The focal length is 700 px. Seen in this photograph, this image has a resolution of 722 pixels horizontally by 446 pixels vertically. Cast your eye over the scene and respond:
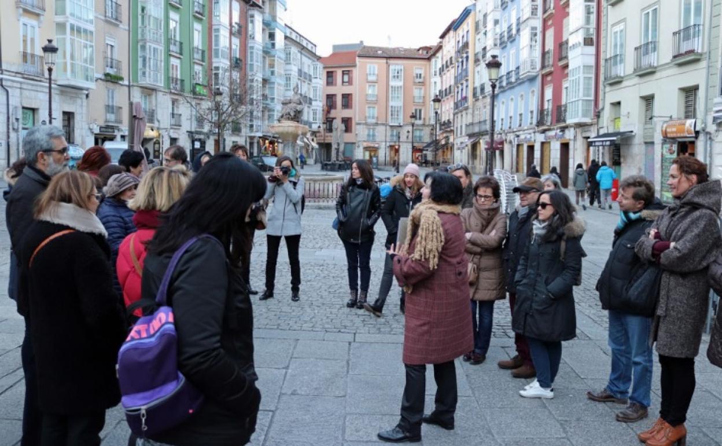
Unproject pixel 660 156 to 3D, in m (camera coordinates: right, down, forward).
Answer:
(11.34, -2.50, 26.52)

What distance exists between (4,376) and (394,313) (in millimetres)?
4045

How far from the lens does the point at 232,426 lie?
244cm

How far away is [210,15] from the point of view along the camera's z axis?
2120 inches

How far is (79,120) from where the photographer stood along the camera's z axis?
3650 centimetres

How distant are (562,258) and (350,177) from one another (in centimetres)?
356

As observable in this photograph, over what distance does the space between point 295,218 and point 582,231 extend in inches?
165

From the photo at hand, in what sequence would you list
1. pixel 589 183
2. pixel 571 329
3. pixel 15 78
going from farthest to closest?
pixel 15 78, pixel 589 183, pixel 571 329

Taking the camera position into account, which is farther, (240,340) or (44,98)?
(44,98)

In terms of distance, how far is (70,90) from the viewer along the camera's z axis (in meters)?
35.6

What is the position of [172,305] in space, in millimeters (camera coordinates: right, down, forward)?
(-626, 274, 2330)

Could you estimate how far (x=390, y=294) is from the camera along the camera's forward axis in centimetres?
898

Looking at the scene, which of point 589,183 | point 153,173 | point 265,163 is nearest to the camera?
point 153,173

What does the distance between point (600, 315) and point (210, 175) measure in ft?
21.4

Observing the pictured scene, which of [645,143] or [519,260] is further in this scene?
[645,143]

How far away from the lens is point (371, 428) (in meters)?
4.51

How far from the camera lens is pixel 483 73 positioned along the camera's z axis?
193ft

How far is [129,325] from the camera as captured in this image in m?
3.13

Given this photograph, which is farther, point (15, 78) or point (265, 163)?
point (265, 163)

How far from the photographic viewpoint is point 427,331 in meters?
4.26

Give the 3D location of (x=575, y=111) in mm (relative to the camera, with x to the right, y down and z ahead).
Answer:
(10860, -5628, 35438)

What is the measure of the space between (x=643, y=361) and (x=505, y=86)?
48806 mm

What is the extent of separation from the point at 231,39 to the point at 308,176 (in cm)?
3239
